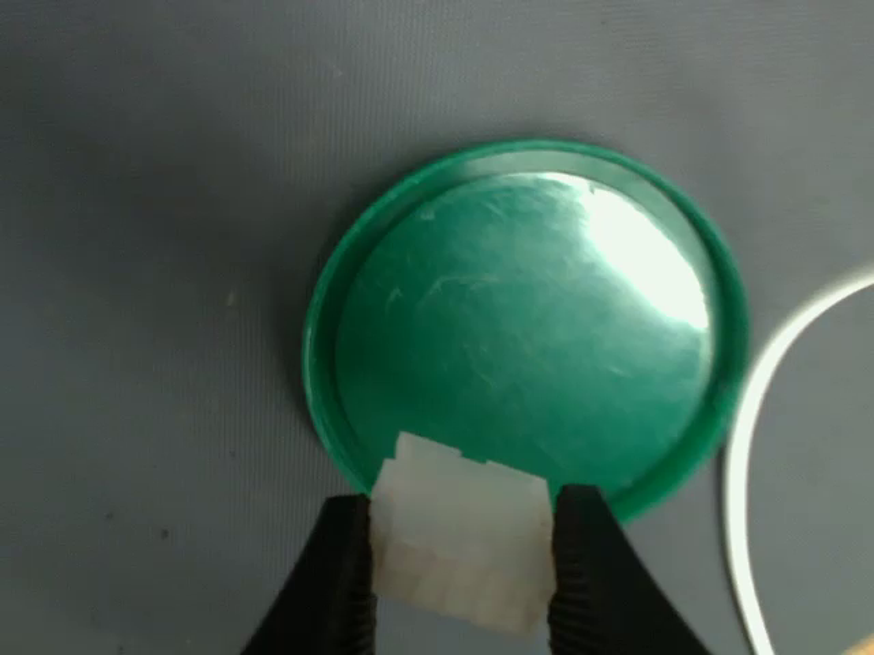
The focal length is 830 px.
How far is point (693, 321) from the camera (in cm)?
16.6
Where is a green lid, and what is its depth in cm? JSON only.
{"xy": [526, 321], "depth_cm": 16.6}
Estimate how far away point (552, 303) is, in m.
0.165
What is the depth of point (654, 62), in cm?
15.1
